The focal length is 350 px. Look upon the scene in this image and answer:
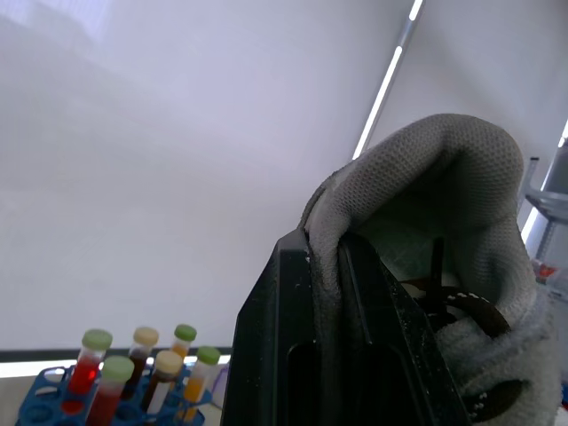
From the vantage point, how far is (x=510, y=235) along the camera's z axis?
0.267ft

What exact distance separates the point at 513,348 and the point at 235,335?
0.055 metres

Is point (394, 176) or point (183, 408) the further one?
point (183, 408)

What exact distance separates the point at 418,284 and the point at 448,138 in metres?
0.041

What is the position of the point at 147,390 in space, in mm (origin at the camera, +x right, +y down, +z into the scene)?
(-173, 225, 438)

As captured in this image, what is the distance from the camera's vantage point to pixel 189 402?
47.7 centimetres

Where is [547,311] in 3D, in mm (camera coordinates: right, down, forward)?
(55, 21, 72)

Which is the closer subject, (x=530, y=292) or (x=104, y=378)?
(x=530, y=292)

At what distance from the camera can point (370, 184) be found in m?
0.077

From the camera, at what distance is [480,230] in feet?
0.280

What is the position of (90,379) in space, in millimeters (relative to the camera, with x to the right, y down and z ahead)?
(-234, 201, 417)

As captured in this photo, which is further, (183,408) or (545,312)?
(183,408)

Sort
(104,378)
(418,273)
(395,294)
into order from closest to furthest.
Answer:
(395,294), (418,273), (104,378)

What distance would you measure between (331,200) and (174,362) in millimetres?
451

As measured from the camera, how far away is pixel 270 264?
0.252 feet

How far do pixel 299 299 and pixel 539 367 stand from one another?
5.0 cm

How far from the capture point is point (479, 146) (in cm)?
7.6

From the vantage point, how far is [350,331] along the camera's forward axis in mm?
67

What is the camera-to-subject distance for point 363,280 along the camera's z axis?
2.72 inches

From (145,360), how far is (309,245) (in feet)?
1.543

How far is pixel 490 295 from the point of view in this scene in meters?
0.083

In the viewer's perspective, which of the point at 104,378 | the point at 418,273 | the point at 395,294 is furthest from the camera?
the point at 104,378
